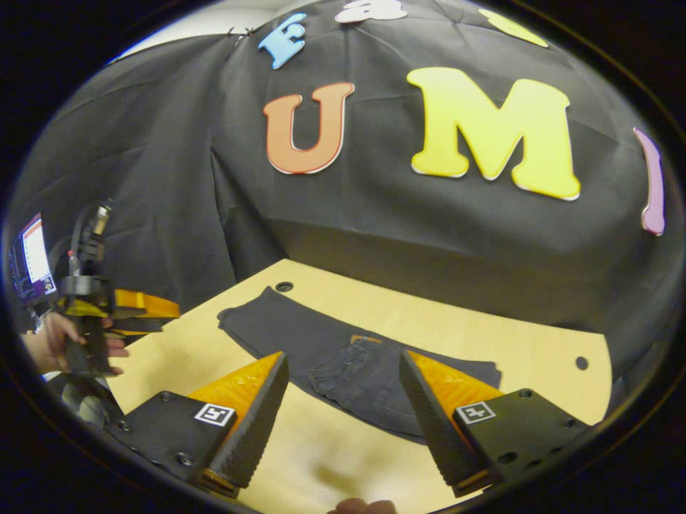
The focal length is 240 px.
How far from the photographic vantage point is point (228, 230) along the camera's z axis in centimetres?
86.0

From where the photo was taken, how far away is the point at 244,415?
0.230ft

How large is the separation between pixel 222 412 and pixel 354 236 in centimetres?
59.2

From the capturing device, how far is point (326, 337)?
487 mm

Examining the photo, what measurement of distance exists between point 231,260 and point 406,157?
2.693 feet

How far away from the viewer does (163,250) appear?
78.4cm

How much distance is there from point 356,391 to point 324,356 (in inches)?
4.59

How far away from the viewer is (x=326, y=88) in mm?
481

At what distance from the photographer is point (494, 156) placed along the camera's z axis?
1.219 ft

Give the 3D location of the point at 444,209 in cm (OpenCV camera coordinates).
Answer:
(23.3, -12.5, 48.6)

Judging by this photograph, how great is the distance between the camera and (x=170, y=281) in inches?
33.05

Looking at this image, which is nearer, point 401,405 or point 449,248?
point 401,405

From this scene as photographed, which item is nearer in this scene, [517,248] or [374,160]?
[517,248]

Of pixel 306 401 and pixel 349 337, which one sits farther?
pixel 349 337

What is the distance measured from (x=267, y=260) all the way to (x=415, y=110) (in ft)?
2.56

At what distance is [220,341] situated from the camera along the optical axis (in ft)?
1.54

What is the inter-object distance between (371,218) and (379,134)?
25.0 cm

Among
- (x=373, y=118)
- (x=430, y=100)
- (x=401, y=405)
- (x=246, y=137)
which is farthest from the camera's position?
(x=246, y=137)

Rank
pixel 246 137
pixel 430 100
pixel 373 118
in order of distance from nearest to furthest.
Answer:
pixel 430 100, pixel 373 118, pixel 246 137

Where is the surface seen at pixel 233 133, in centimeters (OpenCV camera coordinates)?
(-38.4, -49.7, 63.3)

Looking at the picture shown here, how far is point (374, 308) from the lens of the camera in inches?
23.87

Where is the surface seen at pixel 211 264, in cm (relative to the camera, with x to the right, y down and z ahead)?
(-53.7, 3.2, 83.5)

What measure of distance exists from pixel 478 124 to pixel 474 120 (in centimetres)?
1.4
